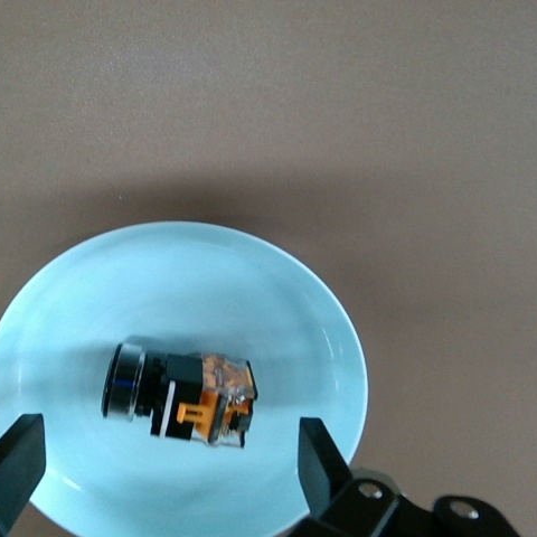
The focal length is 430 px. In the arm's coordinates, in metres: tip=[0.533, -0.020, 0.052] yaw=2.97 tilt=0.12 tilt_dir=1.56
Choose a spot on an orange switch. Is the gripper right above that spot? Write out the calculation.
Orange switch: at (180, 397)
Where the gripper would land: (177, 395)
Offset right in the picture ≈ 0.001 m
Offset up in the picture ≈ -0.002 m
Picture right, in the arm's axes = (cos(yaw), sin(yaw)) = (cos(2.97), sin(2.97)) = (-0.985, 0.171)
Picture up, in the arm's axes = (-sin(yaw), cos(yaw)) = (-0.171, -0.985)
Move = offset right * picture right + offset up * picture up = 0.001 * (-0.985, 0.171) + (-0.002) * (-0.171, -0.985) = (-0.001, 0.002) m
New position = tip + move = (0.533, -0.020) + (-0.001, 0.002) = (0.532, -0.018) m
Length of the move = sqrt((-0.001)^2 + 0.002^2) = 0.002 m
Lined up (within 0.02 m)? 0.002 < 0.02, so yes
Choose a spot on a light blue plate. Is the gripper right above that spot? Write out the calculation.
Light blue plate: at (180, 286)
Where the gripper would land: (177, 395)
Offset right in the picture ≈ 0.002 m
Offset up in the picture ≈ 0.040 m
Picture right, in the arm's axes = (cos(yaw), sin(yaw)) = (cos(2.97), sin(2.97)) = (-0.985, 0.171)
Picture up, in the arm's axes = (-sin(yaw), cos(yaw)) = (-0.171, -0.985)
Move = offset right * picture right + offset up * picture up = 0.002 * (-0.985, 0.171) + 0.040 * (-0.171, -0.985) = (-0.009, -0.039) m
New position = tip + move = (0.533, -0.020) + (-0.009, -0.039) = (0.524, -0.059) m
Length of the move = sqrt((-0.009)^2 + (-0.039)^2) = 0.040 m
Lined up (within 0.02 m)? 0.040 >= 0.02, so no
